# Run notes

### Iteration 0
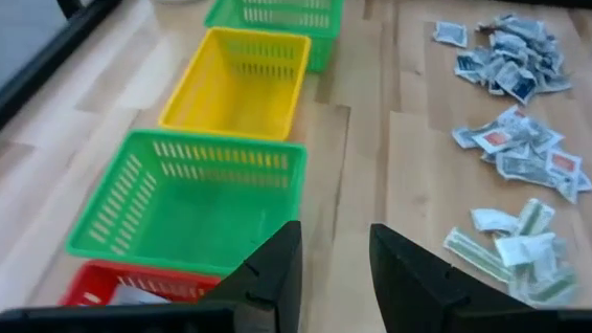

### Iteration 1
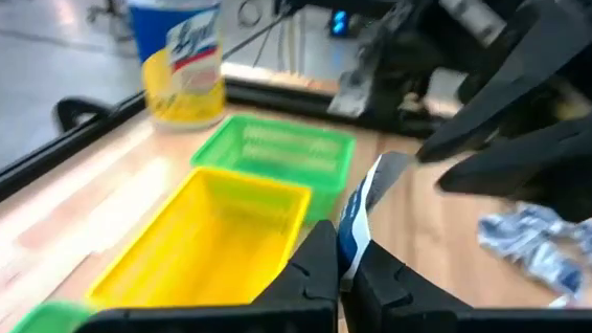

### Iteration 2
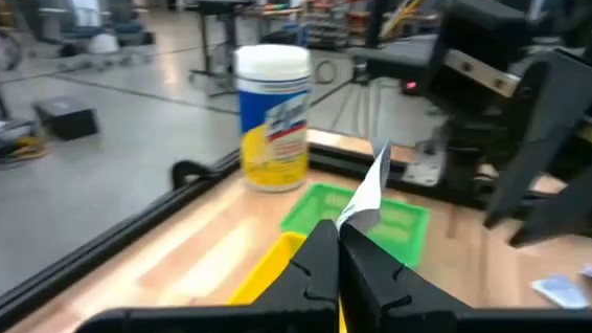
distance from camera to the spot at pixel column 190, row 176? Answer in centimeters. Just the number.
56.3
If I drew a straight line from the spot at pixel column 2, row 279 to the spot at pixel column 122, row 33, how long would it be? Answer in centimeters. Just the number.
437.8
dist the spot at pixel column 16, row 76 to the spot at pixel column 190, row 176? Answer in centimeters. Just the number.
473.0
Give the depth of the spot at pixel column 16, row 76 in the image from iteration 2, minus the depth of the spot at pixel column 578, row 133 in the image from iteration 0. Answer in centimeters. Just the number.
367.2
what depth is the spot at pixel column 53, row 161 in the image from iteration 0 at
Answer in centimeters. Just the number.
34.3
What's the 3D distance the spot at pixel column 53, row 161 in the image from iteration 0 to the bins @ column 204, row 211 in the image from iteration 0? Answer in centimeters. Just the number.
17.0
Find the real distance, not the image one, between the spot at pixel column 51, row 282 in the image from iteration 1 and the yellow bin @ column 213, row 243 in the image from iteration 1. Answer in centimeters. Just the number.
13.2
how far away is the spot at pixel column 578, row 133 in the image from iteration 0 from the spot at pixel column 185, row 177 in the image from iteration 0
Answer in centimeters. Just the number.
41.8
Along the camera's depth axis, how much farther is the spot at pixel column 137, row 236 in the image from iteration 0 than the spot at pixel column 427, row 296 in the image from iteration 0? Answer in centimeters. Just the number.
22.3
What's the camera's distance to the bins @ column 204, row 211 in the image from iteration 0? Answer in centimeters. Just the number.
30.5
